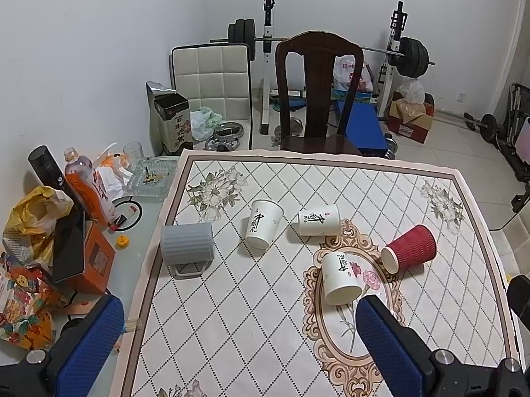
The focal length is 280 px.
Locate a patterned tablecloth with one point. (258,338)
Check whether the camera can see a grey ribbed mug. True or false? True.
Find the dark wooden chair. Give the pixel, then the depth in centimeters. (316,94), 125 centimetres
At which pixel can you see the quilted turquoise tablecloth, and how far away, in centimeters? I can't spot any quilted turquoise tablecloth.
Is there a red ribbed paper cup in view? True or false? True.
